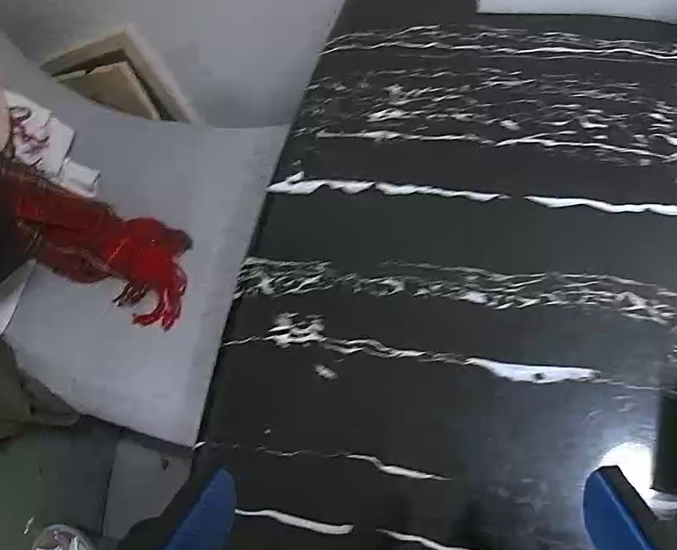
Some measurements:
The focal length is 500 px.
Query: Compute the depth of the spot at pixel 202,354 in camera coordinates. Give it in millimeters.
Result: It's roughly 626 millimetres from the lens.
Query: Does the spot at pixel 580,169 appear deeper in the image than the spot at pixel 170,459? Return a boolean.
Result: False
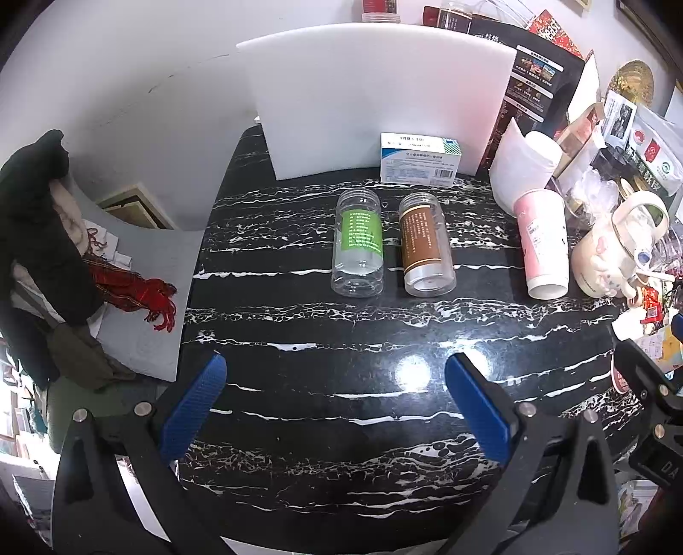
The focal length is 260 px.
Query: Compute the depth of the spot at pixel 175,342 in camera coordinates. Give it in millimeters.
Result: It's roughly 621 millimetres from the lens.
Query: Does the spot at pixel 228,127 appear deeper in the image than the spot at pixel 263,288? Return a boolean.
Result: True
